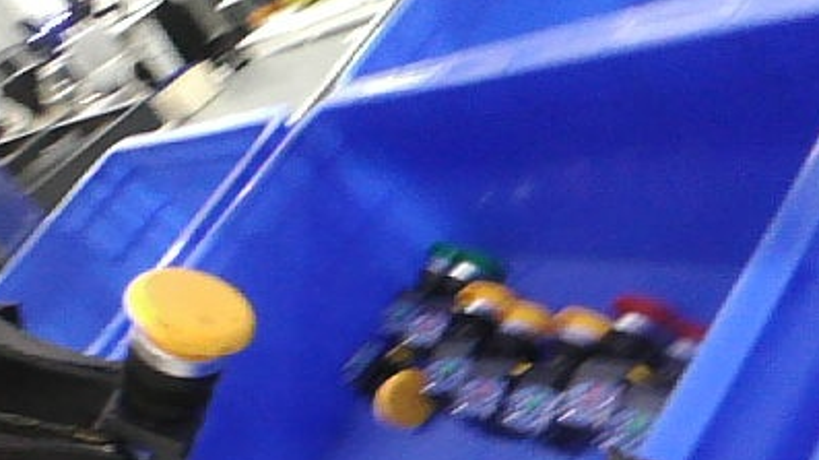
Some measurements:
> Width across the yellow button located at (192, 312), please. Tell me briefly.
The width across the yellow button located at (192, 312) works out to 3.7 centimeters.
